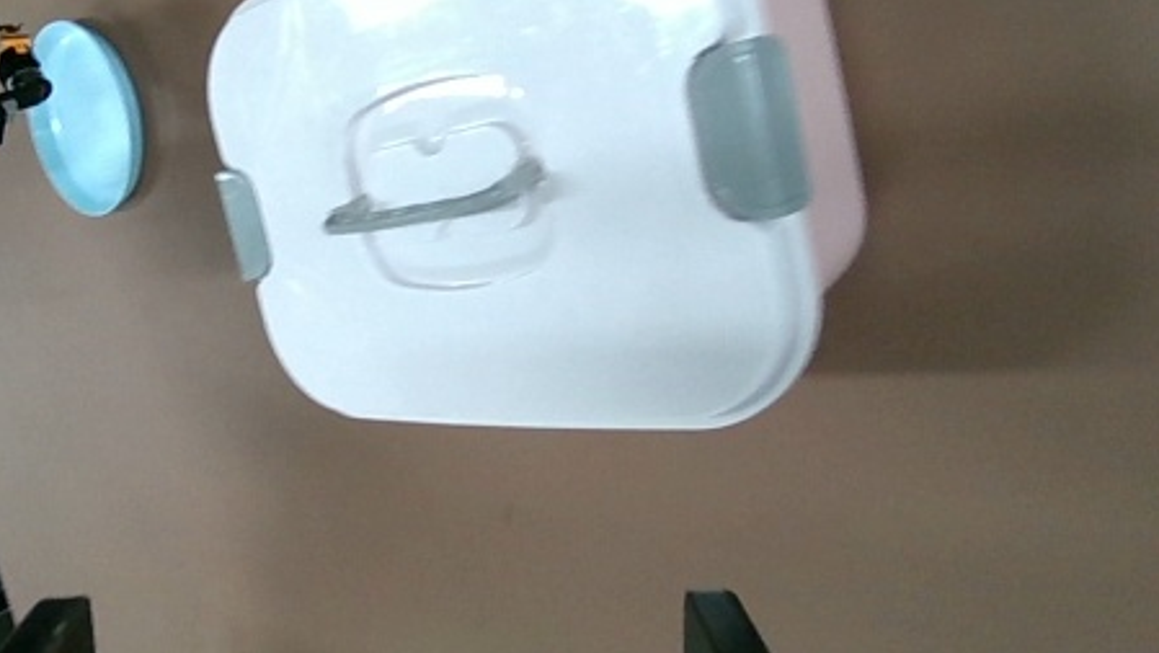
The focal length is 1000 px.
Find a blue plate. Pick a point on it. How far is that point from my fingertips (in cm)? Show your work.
Where the fingertips would meet: at (389, 610), depth ≈ 16.4 cm
Blue plate: at (83, 127), depth ≈ 96.1 cm
Ahead = object depth - fingertip depth = 96.1 - 16.4 = 79.7 cm
Right of the fingertips ≈ -34.7 cm
Down from the fingertips ≈ -17.5 cm
Straight-line distance = √(ahead² + right² + down²) = √(79.7² + (-34.7)² + (-17.5)²) = 88.7 cm
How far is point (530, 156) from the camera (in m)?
0.435
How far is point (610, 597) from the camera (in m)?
0.672
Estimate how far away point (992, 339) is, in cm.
47.1
